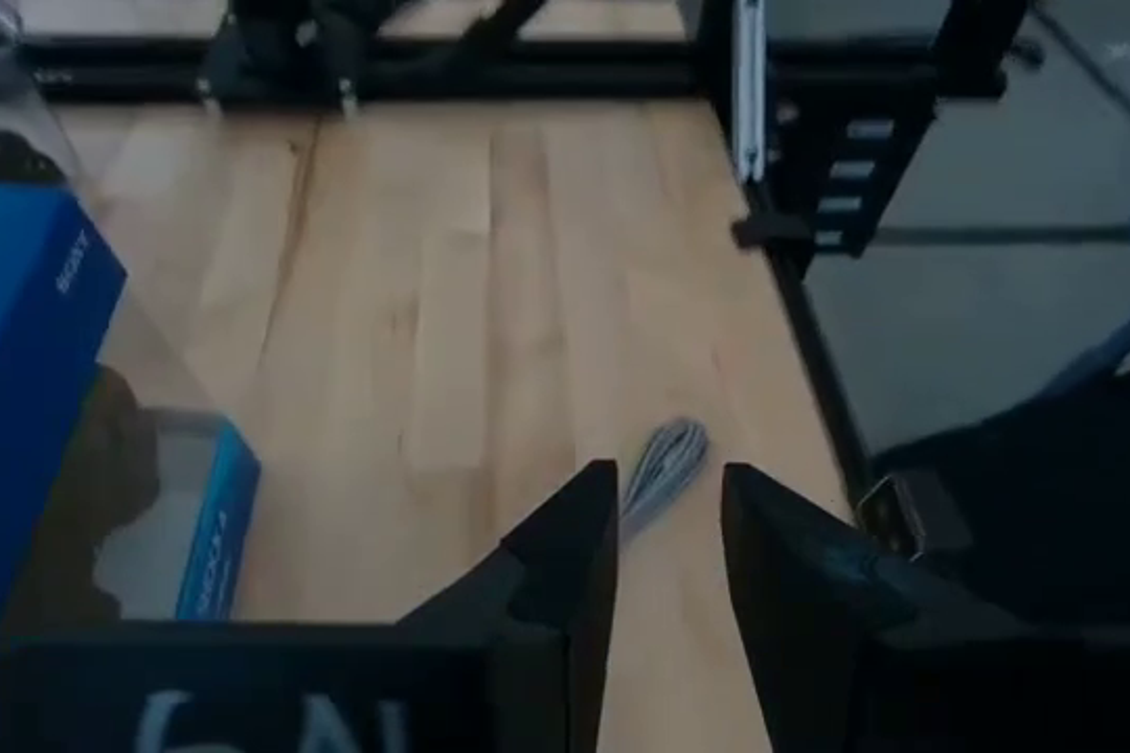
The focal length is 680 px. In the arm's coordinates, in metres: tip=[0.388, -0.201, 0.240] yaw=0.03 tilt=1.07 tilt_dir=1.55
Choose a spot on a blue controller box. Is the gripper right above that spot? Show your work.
Blue controller box: pixel (99, 471)
Where the gripper would land: below the picture
Gap right in the picture ~ -0.197 m
Gap up in the picture ~ 0.084 m
Picture right, in the arm's axes = (cos(yaw), sin(yaw)) = (cos(0.03), sin(0.03)) = (1.000, 0.030)
Picture up, in the arm's axes = (-sin(yaw), cos(yaw)) = (-0.030, 1.000)
Move = gap right * picture right + gap up * picture up = -0.197 * (1.000, 0.030) + 0.084 * (-0.030, 1.000) = (-0.200, 0.078) m
New position = tip + move = (0.388, -0.201) + (-0.200, 0.078) = (0.188, -0.123) m
Distance to move = sqrt((-0.200)**2 + 0.078**2) = 0.215 m
Lined up (within 0.02 m)? 0.215 >= 0.02, so no
